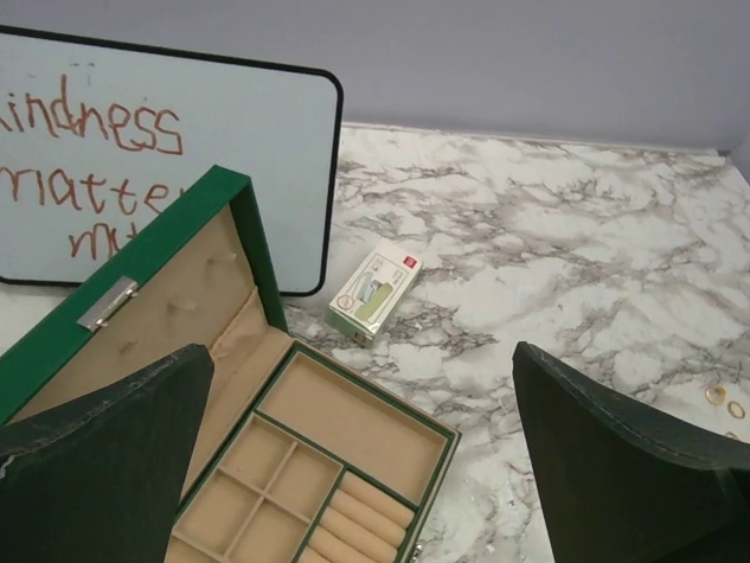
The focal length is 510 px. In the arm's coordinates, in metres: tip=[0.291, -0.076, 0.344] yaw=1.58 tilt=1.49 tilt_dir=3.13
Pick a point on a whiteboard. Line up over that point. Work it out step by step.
Whiteboard: pixel (96, 121)
Spot straight below the gripper: (280, 534)
Offset right in the picture ≈ -0.187 m
Offset up in the picture ≈ 0.278 m
Picture right, in the arm's axes = (cos(yaw), sin(yaw)) = (cos(1.58), sin(1.58)) = (-0.009, 1.000)
Picture up, in the arm's axes = (-sin(yaw), cos(yaw)) = (-1.000, -0.009)
Move = offset right × picture right + offset up × picture up = -0.187 × (-0.009, 1.000) + 0.278 × (-1.000, -0.009) = (-0.276, -0.190) m
New position = tip + move = (0.291, -0.076) + (-0.276, -0.190) = (0.015, -0.266) m
Length of the move = √((-0.276)² + (-0.190)²) = 0.335 m
Lined up before the move (within 0.02 m)? 0.335 ≥ 0.02, so no
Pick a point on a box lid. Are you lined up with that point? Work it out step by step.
Box lid: pixel (19, 373)
Spot straight below the gripper: (280, 534)
Offset right in the picture ≈ -0.134 m
Offset up in the picture ≈ 0.030 m
Picture right, in the arm's axes = (cos(yaw), sin(yaw)) = (cos(1.58), sin(1.58)) = (-0.009, 1.000)
Picture up, in the arm's axes = (-sin(yaw), cos(yaw)) = (-1.000, -0.009)
Move = offset right × picture right + offset up × picture up = -0.134 × (-0.009, 1.000) + 0.030 × (-1.000, -0.009) = (-0.029, -0.134) m
New position = tip + move = (0.291, -0.076) + (-0.029, -0.134) = (0.262, -0.210) m
Length of the move = √((-0.029)² + (-0.134)²) = 0.137 m
Lined up (within 0.02 m)? 0.137 ≥ 0.02, so no
